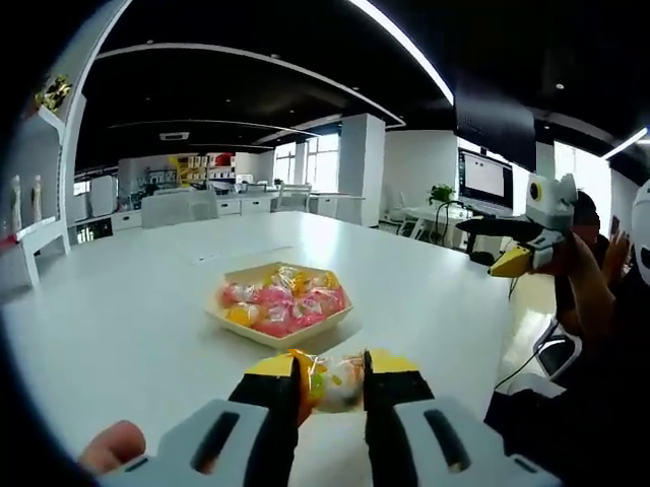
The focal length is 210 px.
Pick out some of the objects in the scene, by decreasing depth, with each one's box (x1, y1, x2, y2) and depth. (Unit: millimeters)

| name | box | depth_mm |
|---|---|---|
| white cabinet | [310, 196, 337, 218] | 3280 |
| white chair | [274, 184, 312, 212] | 2896 |
| green potted plant | [429, 185, 455, 205] | 2471 |
| white cabinet | [241, 198, 271, 215] | 2459 |
| white cabinet | [217, 199, 241, 217] | 2159 |
| white chair | [141, 192, 194, 228] | 799 |
| black framed monitor | [458, 149, 513, 215] | 737 |

